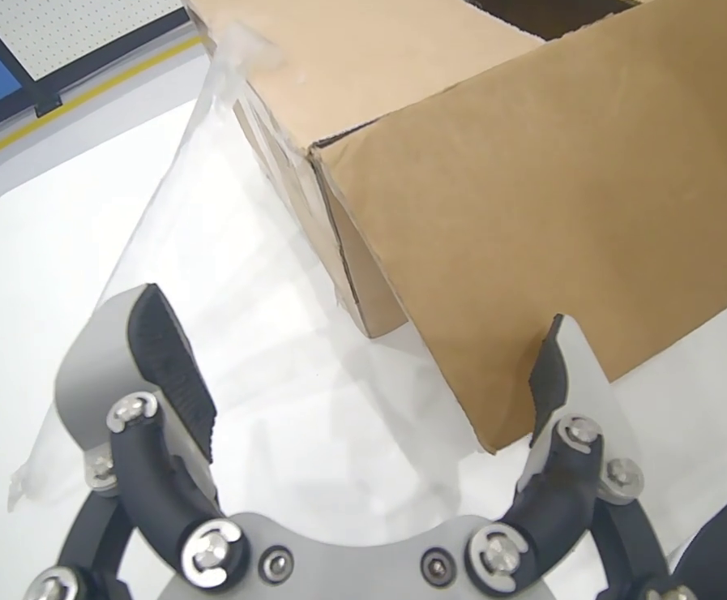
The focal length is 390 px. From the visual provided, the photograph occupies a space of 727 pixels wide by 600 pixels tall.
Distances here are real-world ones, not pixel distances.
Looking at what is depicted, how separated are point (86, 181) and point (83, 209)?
47mm

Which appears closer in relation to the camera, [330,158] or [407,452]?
[330,158]

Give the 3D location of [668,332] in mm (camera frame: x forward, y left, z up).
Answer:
(158, -126, -14)

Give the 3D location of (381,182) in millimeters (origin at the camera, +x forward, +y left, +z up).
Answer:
(136, -6, 41)

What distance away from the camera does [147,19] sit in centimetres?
176.2

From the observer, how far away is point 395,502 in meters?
0.220

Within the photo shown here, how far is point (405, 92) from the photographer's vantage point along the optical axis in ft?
0.479

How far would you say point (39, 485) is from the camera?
0.824 ft

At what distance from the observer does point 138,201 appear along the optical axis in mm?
384

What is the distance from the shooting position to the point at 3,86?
159.6 cm

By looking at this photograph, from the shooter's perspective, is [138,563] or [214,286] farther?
[214,286]

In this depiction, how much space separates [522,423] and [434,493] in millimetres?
98

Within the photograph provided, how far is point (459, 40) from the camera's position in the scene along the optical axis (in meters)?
0.161

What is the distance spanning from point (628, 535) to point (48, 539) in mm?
321

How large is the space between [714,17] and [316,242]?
0.234 m

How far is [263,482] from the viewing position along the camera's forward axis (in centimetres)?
23.6

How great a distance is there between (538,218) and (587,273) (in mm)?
29

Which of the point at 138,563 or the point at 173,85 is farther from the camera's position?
the point at 173,85

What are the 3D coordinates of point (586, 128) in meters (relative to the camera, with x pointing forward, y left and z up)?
(0.146, -0.085, 0.066)

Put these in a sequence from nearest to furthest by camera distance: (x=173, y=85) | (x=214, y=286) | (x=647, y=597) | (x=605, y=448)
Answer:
(x=647, y=597), (x=605, y=448), (x=214, y=286), (x=173, y=85)

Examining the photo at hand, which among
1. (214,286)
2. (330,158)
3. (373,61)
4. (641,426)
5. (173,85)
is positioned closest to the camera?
(330,158)

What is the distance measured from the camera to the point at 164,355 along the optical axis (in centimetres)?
9.6

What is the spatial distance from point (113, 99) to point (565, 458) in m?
2.197
